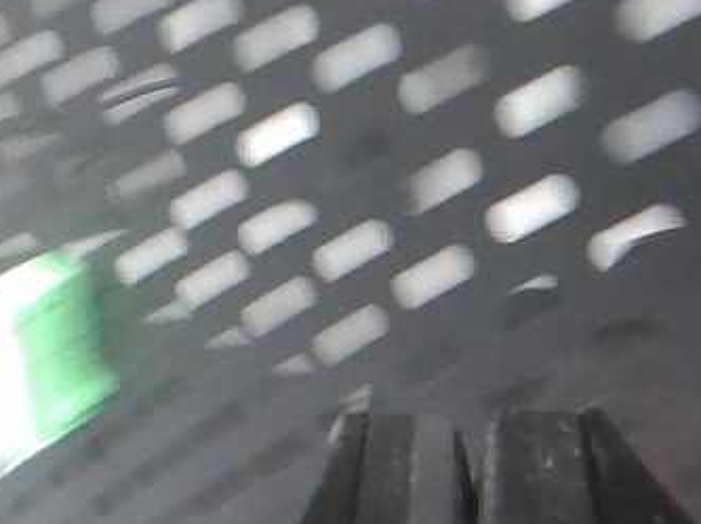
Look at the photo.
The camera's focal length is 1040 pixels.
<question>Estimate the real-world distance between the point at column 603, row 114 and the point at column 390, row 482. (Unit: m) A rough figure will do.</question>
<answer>0.07</answer>
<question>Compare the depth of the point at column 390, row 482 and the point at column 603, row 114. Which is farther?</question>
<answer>point at column 603, row 114</answer>
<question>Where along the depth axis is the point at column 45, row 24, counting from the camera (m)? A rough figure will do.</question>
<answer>0.21</answer>
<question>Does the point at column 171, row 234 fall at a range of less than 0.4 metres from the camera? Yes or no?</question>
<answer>Yes</answer>
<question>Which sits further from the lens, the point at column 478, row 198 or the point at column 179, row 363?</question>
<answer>point at column 179, row 363</answer>
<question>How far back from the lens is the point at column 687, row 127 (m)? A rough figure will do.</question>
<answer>0.14</answer>
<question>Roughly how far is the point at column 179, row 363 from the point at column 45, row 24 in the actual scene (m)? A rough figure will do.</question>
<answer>0.07</answer>
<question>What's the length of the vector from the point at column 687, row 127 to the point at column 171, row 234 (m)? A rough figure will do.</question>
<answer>0.11</answer>
